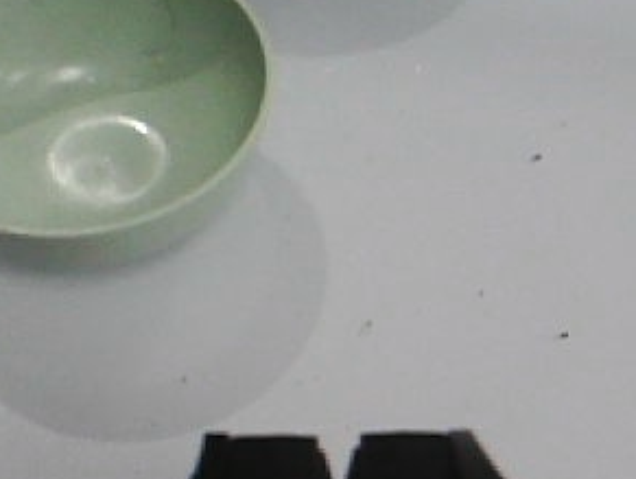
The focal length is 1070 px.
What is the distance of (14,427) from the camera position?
0.36 m

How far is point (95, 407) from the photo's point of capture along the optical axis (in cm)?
36.6

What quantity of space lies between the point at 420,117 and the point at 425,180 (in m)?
0.03

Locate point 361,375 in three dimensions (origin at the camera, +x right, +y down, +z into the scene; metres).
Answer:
(0.015, 0.047, 0.377)

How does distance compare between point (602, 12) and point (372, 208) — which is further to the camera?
point (602, 12)

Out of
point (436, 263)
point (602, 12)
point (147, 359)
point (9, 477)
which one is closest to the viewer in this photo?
point (9, 477)

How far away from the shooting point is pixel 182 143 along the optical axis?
0.43 metres

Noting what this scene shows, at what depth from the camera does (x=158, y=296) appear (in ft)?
1.28

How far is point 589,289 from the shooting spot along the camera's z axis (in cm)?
39.9

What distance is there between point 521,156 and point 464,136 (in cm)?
2.4

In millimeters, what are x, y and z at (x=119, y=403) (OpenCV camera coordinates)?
(-68, 56, 368)

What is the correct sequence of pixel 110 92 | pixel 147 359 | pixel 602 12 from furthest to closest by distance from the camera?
pixel 602 12, pixel 110 92, pixel 147 359

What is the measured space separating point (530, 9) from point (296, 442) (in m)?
0.40

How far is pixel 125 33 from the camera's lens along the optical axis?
437 millimetres

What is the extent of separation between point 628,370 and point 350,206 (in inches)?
4.67

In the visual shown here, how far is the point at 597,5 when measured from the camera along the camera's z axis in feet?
1.58

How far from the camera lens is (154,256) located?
0.40 m

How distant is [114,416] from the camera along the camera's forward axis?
1.196 ft

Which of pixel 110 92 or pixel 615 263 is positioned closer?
pixel 615 263

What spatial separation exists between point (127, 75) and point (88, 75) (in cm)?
1.7

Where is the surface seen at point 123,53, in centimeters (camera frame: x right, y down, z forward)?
(-8.0, -7.7, 44.3)

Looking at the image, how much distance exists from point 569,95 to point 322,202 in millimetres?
119

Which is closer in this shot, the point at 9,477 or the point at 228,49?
the point at 9,477
